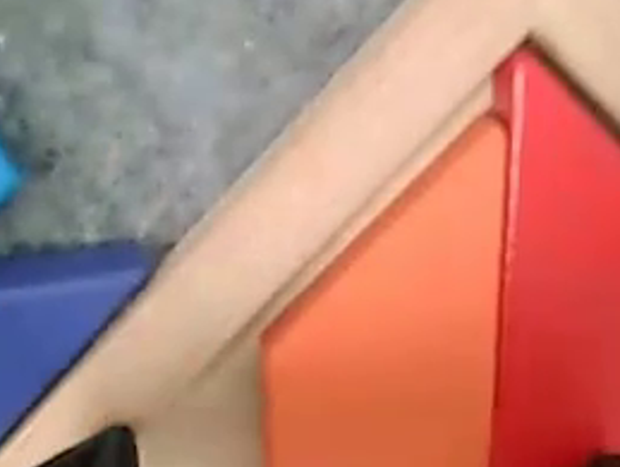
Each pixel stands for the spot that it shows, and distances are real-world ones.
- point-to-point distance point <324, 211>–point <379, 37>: 1.9 cm
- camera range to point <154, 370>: 12.2 cm
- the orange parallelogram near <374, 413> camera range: 12.6 cm
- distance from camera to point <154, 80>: 11.8 cm
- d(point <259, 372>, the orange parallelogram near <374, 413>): 1.4 cm
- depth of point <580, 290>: 12.4 cm
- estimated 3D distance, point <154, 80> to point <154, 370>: 3.3 cm
